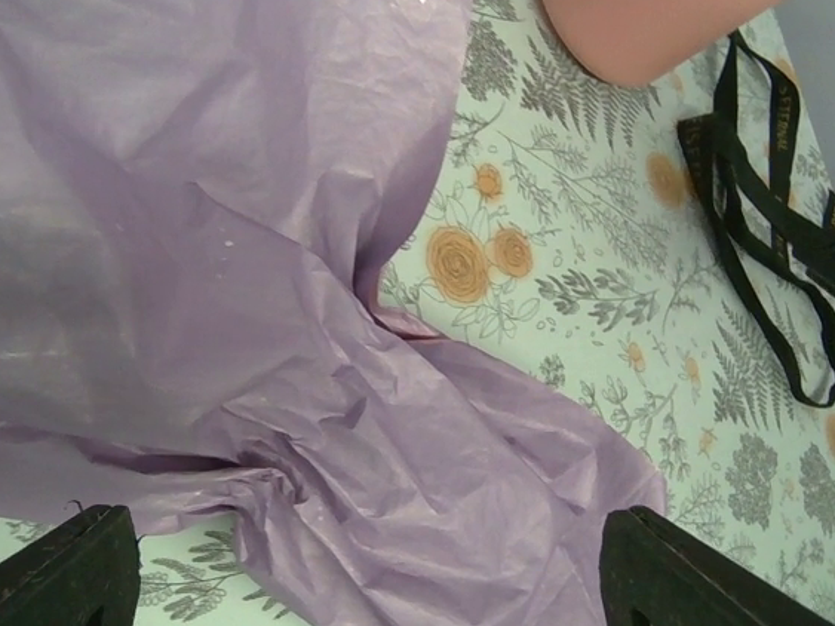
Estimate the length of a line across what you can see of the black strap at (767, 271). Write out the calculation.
Actual size ~ 27.2 cm
Edge pixels: (726, 54), (791, 391)
Size in the image = sqrt((791 - 726)**2 + (391 - 54)**2) = 343 px
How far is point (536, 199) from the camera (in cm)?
35.5
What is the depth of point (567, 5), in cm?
38.2
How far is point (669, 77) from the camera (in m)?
0.476
